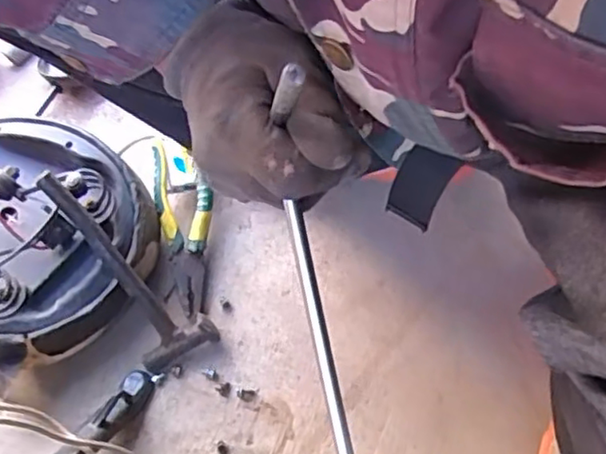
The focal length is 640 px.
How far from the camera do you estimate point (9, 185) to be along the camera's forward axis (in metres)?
0.592

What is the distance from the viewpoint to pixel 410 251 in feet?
2.101

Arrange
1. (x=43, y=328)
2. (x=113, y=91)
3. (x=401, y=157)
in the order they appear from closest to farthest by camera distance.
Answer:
(x=401, y=157), (x=113, y=91), (x=43, y=328)

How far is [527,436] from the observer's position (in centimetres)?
55.5

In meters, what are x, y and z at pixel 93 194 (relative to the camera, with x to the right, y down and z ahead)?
(-0.199, -0.031, 0.609)

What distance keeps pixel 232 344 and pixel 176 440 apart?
101 mm

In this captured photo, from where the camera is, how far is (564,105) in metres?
0.184

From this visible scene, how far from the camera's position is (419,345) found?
60.5cm

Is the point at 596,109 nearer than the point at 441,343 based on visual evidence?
Yes

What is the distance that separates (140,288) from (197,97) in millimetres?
317

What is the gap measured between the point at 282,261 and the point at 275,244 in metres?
0.022

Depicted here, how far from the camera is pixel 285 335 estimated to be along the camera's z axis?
24.51 inches

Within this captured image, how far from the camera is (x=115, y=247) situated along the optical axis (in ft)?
1.969

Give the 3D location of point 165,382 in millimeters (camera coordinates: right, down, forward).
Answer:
(-130, 147, 608)

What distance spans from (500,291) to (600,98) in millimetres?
471

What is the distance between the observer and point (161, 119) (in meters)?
0.525

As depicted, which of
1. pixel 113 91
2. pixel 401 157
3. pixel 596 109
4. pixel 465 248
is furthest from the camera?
pixel 465 248

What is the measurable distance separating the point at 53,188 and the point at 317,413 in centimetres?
31.2

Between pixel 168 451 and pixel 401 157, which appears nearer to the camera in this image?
pixel 401 157

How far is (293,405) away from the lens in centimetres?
58.9

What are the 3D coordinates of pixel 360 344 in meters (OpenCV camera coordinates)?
(0.054, 0.111, 0.612)

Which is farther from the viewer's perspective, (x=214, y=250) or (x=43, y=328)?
(x=214, y=250)

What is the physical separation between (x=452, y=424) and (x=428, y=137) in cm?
36.8
